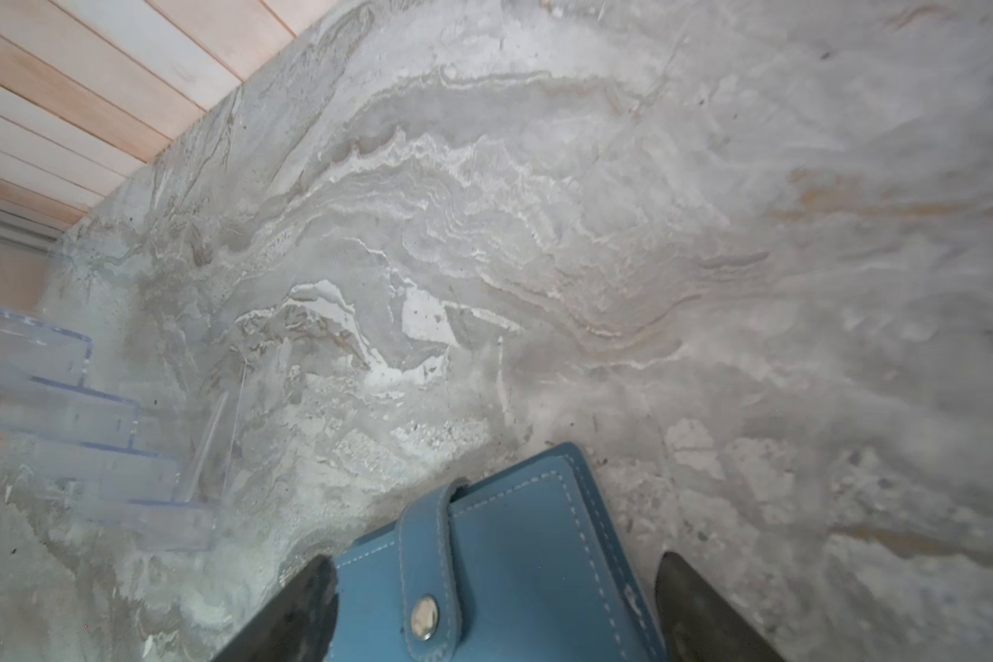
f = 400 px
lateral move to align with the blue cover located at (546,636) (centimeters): right by 1.4
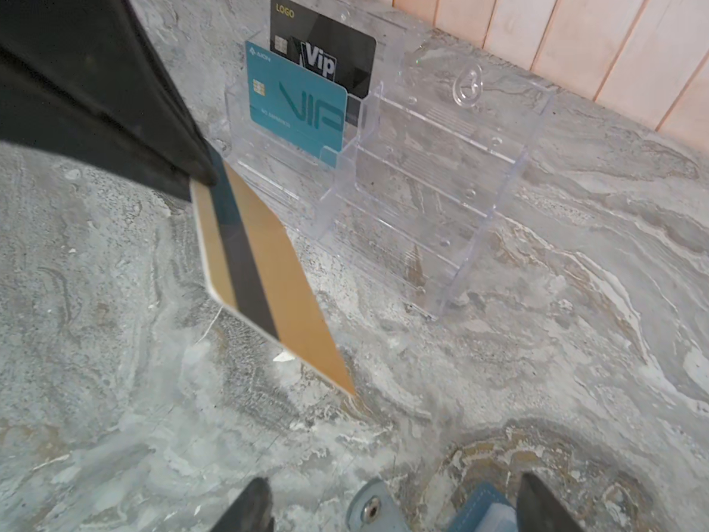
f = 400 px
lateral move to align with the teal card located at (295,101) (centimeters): left by 6.2
